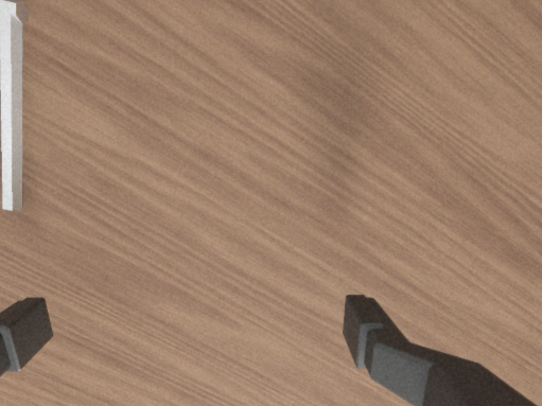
the hex key near 10,72 lateral displacement relative to the gripper: 0.059 metres left
sideways and up-down TCP shift to point 524,21: 0.113 metres right, 0.101 metres up
pre-approach gripper alignment for point 249,395: 0.018 metres right, 0.059 metres down
